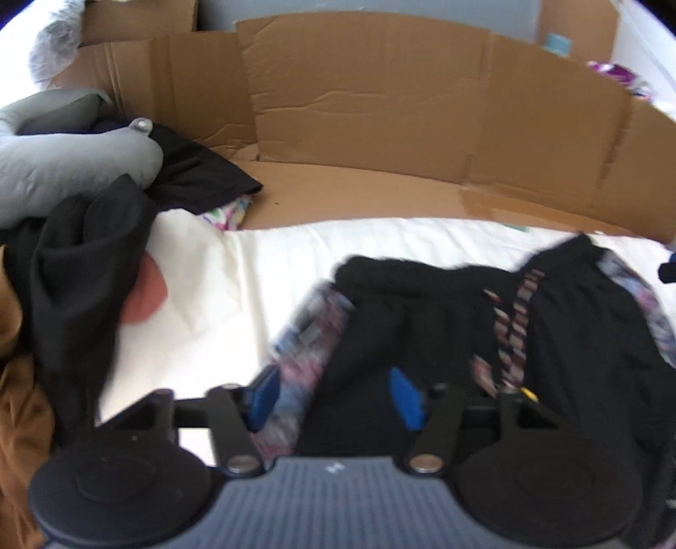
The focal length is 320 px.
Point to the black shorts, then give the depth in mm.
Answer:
(444, 321), 216 mm

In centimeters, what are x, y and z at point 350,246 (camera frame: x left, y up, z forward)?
(-1.3, 4.9, 29.1)

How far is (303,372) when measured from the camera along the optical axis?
19.2 centimetres

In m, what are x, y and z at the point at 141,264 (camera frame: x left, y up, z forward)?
(0.161, 0.028, 0.224)

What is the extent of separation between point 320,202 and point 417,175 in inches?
5.58

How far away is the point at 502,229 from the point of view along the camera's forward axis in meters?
0.309

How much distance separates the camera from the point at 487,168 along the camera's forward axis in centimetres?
35.4

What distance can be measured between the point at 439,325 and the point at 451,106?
10.72 inches

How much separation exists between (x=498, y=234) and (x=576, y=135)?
0.625 ft

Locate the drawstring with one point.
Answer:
(513, 334)

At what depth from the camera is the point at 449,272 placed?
0.240m

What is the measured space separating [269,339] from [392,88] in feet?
1.025

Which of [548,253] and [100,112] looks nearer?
[548,253]

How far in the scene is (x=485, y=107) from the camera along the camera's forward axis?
29.1 cm

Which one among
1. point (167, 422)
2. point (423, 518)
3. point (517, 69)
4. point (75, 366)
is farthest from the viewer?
point (517, 69)

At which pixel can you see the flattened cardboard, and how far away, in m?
(423, 106), 0.316 m

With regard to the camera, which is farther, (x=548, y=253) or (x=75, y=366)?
(x=548, y=253)

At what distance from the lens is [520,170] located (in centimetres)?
34.0

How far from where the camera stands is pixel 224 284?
258 millimetres

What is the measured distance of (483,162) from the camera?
1.148 feet

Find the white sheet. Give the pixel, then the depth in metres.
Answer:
(237,296), 0.255 metres
